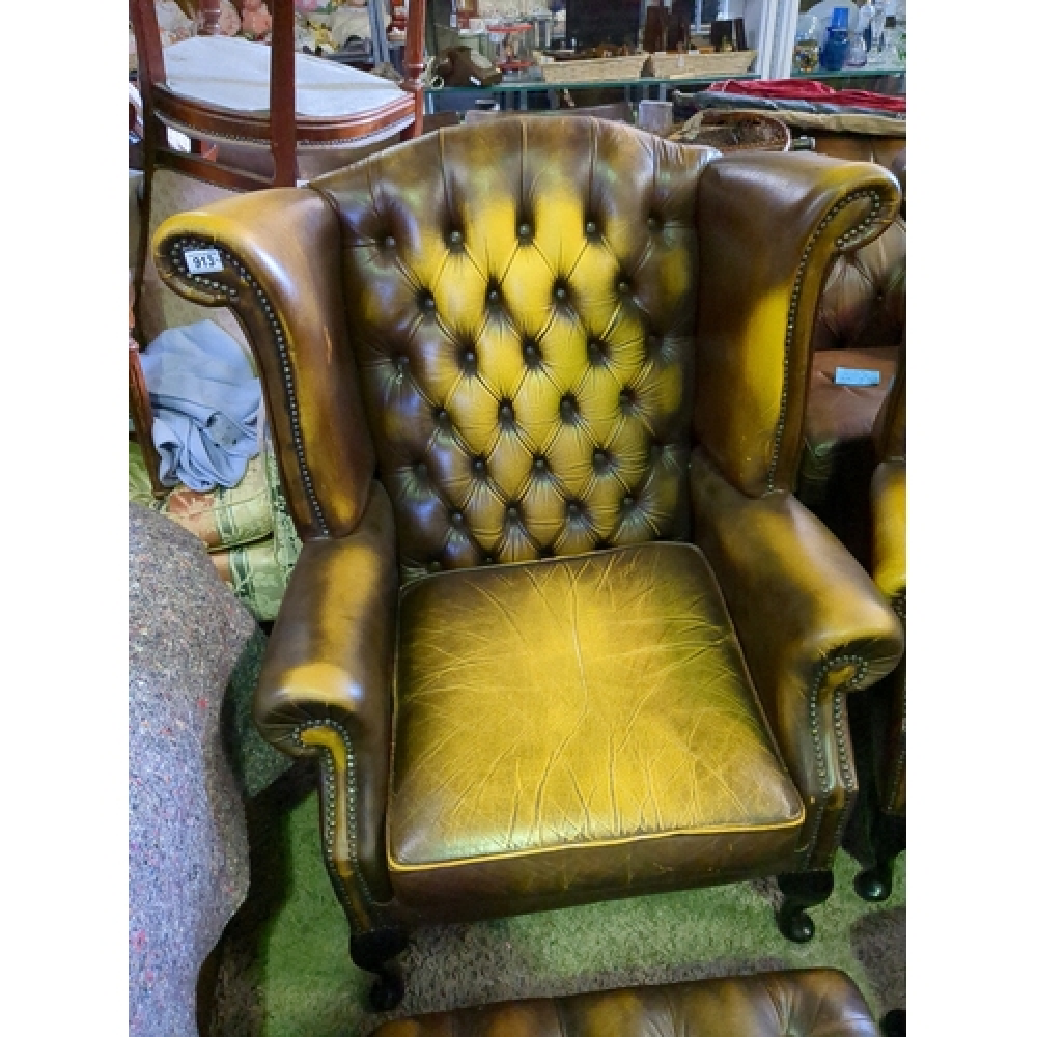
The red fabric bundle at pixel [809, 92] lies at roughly 2825 mm from the camera.
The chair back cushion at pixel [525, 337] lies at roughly 1770 mm from the camera.
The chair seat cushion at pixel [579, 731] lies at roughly 1554 mm from the camera.
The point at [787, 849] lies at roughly 1517 mm from the camera.
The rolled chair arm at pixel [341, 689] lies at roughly 1425 mm from the camera.
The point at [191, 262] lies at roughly 1431 mm from the camera.
